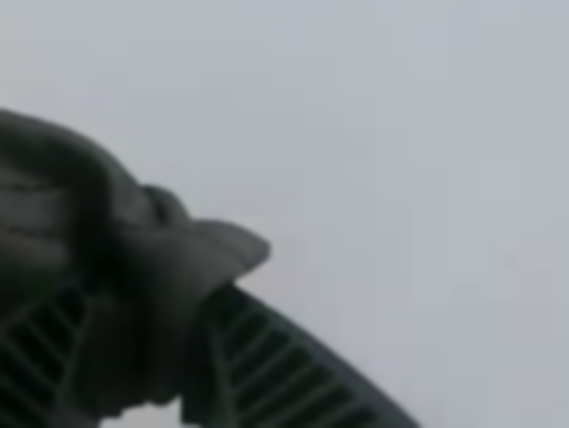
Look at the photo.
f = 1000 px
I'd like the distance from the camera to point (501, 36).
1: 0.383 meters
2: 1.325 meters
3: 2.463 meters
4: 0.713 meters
1
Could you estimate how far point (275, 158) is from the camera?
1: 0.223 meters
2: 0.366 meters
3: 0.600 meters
2
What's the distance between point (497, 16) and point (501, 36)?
0.008 meters
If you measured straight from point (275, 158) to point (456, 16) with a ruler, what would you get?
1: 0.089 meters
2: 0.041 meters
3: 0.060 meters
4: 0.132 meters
1
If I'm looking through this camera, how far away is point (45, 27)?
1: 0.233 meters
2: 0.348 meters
2
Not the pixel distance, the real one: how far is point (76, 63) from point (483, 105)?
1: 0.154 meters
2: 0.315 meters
1
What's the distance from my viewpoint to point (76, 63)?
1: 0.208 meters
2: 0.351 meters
2
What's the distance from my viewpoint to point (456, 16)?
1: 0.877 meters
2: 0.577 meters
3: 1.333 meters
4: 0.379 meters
4
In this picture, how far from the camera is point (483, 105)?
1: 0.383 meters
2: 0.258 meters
1
